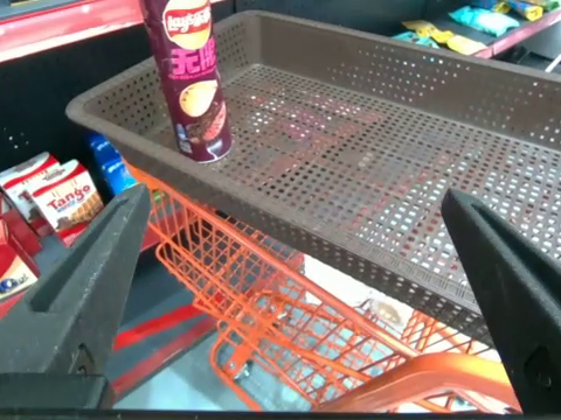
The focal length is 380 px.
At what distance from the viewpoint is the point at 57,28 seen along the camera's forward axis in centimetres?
45.8

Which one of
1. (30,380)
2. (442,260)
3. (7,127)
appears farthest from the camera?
(7,127)

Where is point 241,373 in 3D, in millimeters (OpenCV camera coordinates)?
(-104, 428, 996)

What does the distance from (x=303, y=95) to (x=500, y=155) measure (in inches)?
10.67

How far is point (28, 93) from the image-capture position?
660 mm

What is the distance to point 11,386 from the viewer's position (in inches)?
2.35

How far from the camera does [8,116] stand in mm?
660

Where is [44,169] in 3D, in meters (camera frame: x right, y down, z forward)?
(-0.412, -0.070, 0.659)

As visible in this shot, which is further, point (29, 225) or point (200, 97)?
point (29, 225)

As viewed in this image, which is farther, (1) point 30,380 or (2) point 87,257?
(2) point 87,257

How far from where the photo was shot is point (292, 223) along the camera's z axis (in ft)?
0.999

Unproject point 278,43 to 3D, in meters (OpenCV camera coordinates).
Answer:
(-0.004, -0.261, 0.603)

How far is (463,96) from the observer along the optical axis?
1.658 feet

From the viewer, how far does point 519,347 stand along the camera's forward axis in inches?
3.48

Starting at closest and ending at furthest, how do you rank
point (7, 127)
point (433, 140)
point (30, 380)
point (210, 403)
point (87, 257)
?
point (30, 380) < point (87, 257) < point (433, 140) < point (7, 127) < point (210, 403)

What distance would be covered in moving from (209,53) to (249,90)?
7.61 inches

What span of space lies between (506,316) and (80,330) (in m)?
0.096

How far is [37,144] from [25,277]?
0.833 ft

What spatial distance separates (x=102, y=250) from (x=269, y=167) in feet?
1.220

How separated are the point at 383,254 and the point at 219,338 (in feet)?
2.617

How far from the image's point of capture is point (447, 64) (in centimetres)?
49.9

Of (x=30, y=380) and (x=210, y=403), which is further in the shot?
(x=210, y=403)

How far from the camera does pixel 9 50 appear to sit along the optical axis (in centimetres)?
43.6
